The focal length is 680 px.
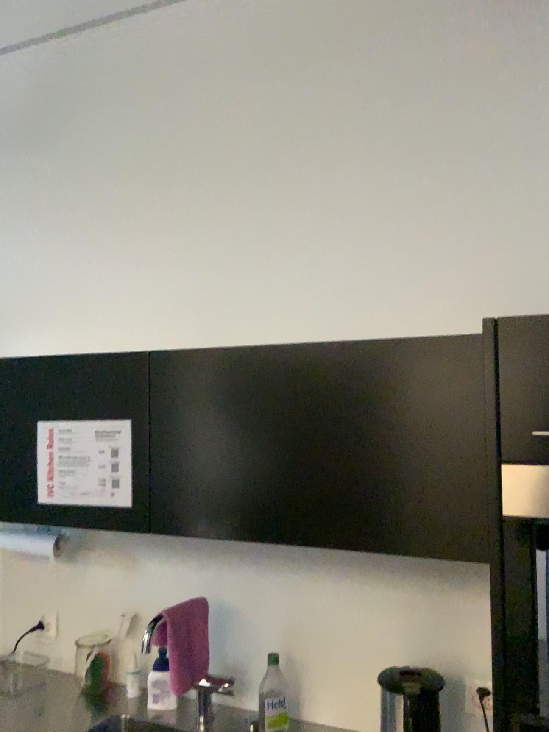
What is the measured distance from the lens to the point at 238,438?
1.54 metres

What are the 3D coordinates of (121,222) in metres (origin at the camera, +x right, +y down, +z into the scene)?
(-0.48, -0.45, 2.14)

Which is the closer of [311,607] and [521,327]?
[521,327]

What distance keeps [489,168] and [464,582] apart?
39.9 inches

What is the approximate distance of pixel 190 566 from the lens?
2.00m

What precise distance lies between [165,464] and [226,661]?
679 millimetres

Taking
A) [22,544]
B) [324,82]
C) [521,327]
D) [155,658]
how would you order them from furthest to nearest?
[22,544], [155,658], [324,82], [521,327]

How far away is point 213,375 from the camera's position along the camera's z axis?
5.17 ft

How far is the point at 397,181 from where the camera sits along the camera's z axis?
1763 millimetres

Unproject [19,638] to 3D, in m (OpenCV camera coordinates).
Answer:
(-0.84, 0.90, 2.26)

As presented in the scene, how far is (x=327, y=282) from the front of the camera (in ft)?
6.03

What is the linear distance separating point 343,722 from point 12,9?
2.50m

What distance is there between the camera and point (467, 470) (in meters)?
1.29

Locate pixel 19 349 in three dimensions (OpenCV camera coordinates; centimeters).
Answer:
(-86, -5, 229)

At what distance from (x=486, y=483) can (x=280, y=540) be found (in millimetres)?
577

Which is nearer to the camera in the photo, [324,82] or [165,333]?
[324,82]

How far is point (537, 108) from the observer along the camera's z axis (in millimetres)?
1617

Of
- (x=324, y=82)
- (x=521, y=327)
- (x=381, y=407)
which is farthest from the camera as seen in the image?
(x=324, y=82)

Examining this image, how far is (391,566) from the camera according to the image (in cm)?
170

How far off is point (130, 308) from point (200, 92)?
684mm

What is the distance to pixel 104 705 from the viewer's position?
2.03 meters

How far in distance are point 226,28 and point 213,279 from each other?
0.75 m

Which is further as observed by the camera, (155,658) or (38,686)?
(38,686)
